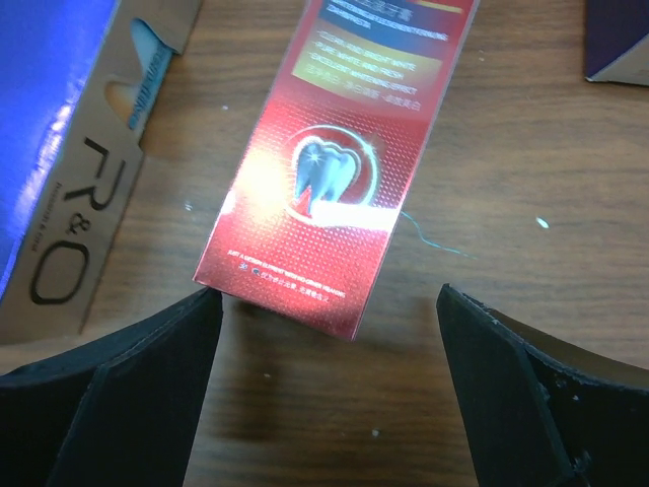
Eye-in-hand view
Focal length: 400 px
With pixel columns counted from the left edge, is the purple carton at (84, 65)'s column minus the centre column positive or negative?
negative
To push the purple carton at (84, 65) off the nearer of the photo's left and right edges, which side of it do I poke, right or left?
right
